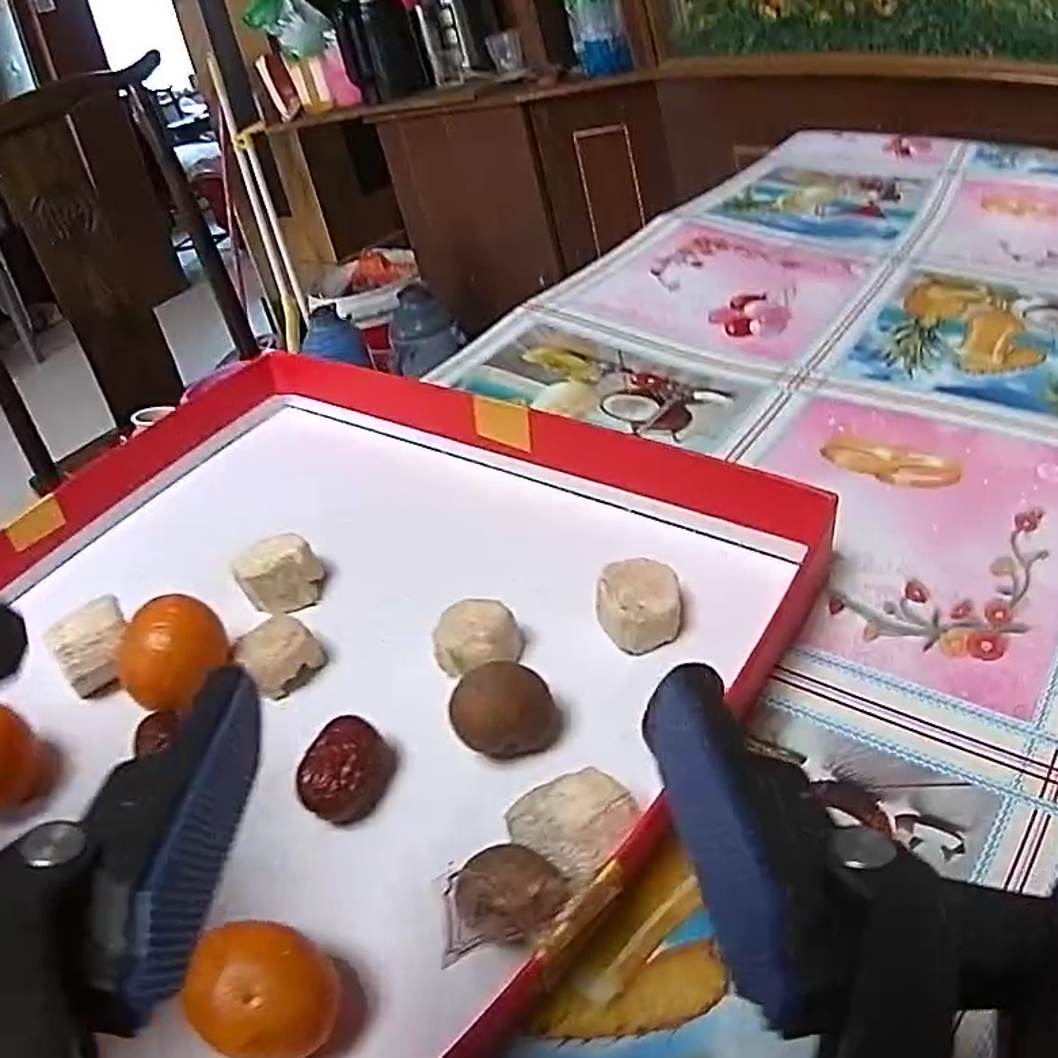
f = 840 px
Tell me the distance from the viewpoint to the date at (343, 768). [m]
0.185

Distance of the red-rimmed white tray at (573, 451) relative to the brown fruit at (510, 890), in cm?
15.4

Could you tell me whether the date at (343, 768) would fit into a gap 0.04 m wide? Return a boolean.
true

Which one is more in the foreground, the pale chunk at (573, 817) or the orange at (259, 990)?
orange

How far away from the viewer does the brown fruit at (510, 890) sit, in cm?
14.1

